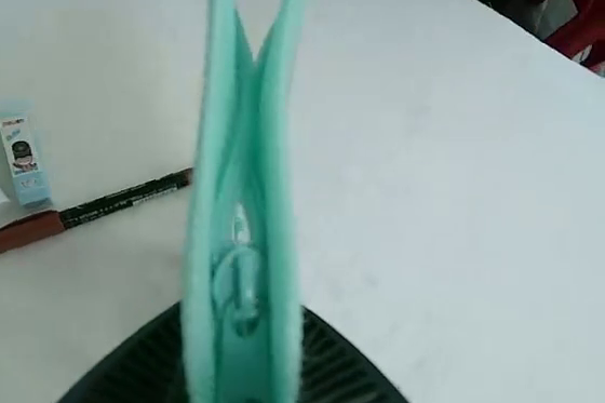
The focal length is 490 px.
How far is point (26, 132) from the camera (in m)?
0.276
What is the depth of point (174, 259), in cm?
29.1
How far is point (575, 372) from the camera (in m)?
0.330
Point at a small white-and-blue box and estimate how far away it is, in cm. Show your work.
Position in the image: (32, 189)
Edge pixels: (13, 114), (36, 206)
Apparent size = sqrt((36 - 13)**2 + (206 - 114)**2) = 95 px
Physical size ~ 5.5 cm
Depth = focal length * physical size / apparent size = 490 * 5.5 / 95 = 28.4 cm
